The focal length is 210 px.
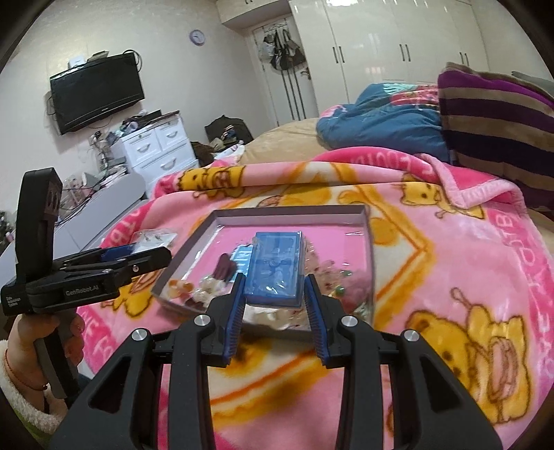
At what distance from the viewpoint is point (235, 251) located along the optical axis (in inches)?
14.53

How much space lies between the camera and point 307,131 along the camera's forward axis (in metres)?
1.147

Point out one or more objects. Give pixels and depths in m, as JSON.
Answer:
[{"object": "tray", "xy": [294, 211], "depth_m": 0.386}, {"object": "blue box", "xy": [275, 267], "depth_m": 0.113}]

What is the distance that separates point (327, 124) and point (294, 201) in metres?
0.475

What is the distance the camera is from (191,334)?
0.217 feet

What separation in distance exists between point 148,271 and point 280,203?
35.5 cm

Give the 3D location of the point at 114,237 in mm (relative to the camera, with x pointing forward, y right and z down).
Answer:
(428, -414, 24)

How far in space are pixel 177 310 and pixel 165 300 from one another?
2.4 cm

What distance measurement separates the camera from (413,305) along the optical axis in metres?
0.208

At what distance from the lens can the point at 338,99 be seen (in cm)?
213.2

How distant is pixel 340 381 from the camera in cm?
16.5

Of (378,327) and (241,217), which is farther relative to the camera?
(241,217)

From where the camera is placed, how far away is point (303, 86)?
2.596 meters

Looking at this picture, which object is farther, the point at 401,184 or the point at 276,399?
the point at 401,184

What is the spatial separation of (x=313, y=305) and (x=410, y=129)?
0.543 m

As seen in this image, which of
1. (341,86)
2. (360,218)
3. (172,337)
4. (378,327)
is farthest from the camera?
(341,86)

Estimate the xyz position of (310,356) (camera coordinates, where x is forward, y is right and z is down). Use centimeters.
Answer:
(19.7, 3.7, 13.8)

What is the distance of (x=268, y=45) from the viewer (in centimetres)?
226.4
